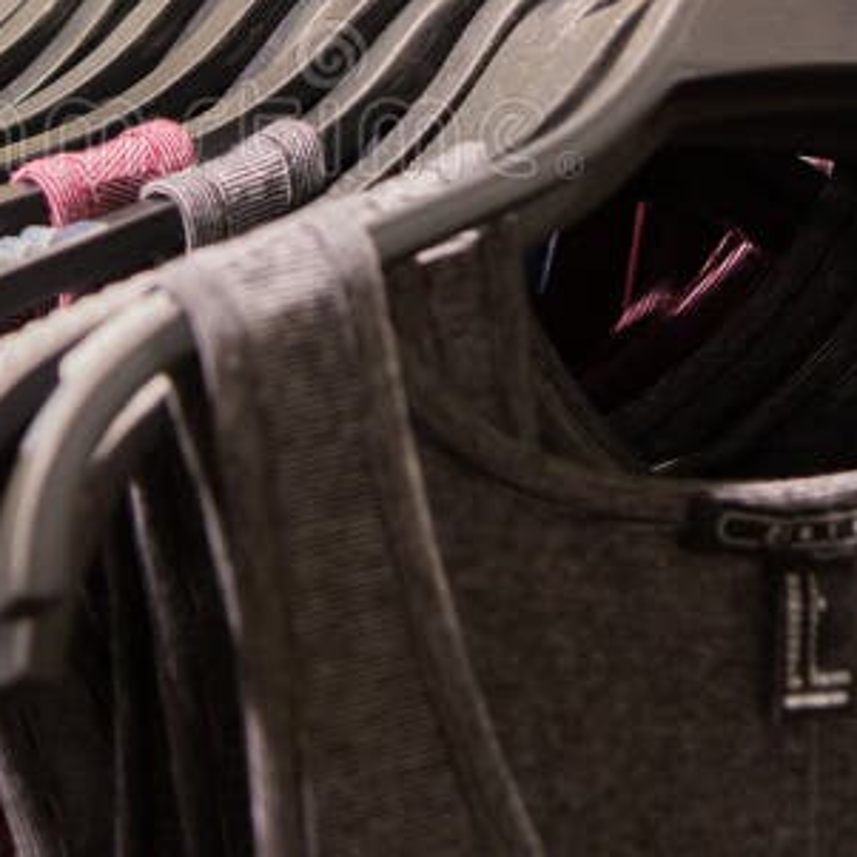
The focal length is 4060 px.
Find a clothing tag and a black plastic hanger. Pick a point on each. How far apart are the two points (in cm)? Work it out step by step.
Clothing tag: at (807, 585), depth ≈ 85.8 cm
Black plastic hanger: at (24, 283), depth ≈ 87.0 cm
Gap across the image ≈ 17.8 cm
Depth gap = 87.0 − 85.8 = 1.2 cm
Straight-line distance = √(gap across the image² + depth gap²) = √(17.8² + 1.2²) = 17.8 cm
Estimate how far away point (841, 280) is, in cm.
96.0
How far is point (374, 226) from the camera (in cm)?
82.5
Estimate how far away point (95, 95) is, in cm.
98.3
